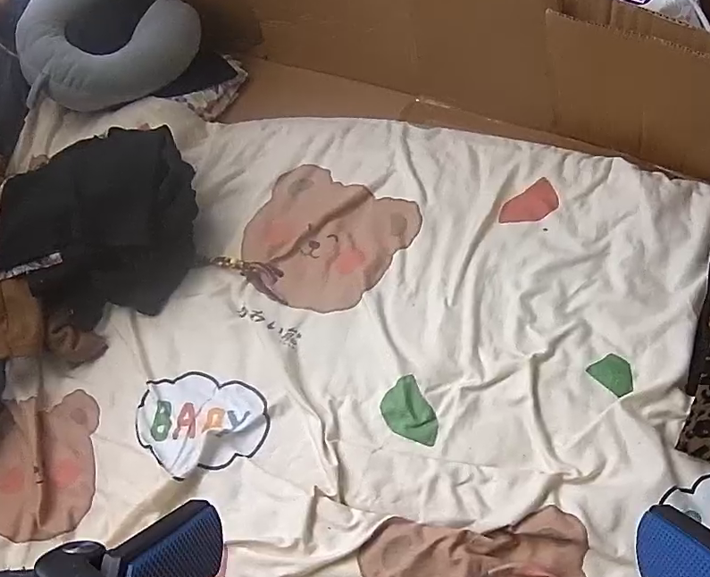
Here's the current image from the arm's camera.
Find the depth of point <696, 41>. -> 60.6 cm
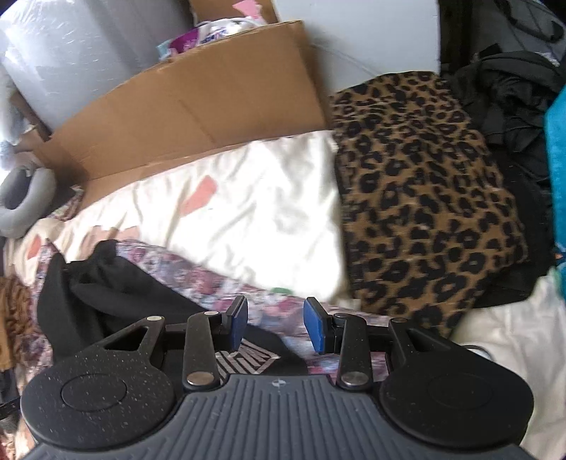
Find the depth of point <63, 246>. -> 48.5 cm
